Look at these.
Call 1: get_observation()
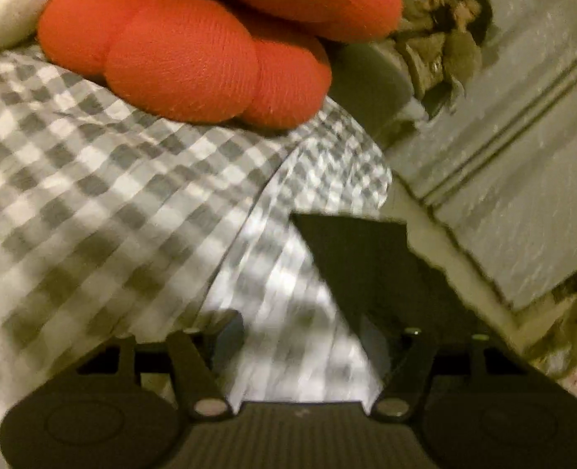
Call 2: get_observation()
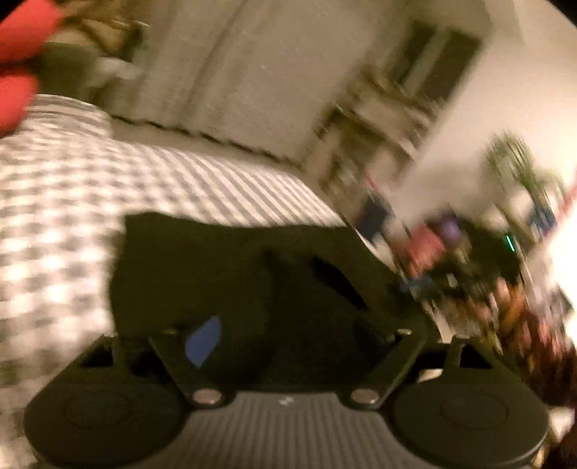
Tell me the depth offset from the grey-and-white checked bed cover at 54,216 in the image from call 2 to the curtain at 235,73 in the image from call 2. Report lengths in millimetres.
~1336 mm.
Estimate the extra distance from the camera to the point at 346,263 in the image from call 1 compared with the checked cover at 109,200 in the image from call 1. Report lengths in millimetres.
~60 mm.
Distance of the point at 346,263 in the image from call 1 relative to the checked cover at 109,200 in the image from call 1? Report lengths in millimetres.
~162 mm.
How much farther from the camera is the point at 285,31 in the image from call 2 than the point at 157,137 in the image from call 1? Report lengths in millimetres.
1195 mm.
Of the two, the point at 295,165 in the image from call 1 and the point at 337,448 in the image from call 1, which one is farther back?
The point at 295,165 in the image from call 1.
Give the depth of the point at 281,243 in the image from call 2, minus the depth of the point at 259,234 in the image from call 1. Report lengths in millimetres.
130 mm.
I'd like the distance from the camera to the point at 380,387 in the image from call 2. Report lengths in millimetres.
~63 mm.
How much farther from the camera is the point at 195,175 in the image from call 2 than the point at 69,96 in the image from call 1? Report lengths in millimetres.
186 mm.
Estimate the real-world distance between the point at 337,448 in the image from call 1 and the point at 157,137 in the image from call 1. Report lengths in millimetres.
~225 mm.
